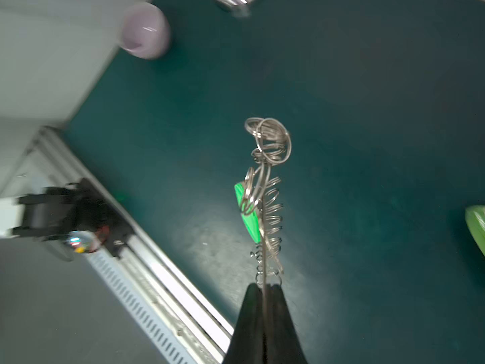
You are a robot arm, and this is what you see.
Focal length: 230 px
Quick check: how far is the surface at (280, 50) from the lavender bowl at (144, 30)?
Approximately 37.4 cm.
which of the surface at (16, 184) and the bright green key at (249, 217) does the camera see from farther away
The surface at (16, 184).
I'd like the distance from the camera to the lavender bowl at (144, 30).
Approximately 59.8 cm.
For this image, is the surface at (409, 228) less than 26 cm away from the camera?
No.
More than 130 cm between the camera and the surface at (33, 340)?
No.
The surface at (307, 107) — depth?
Approximately 44.8 cm.
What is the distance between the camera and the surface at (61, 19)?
Approximately 55.9 cm.
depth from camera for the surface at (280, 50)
Approximately 48.5 cm.
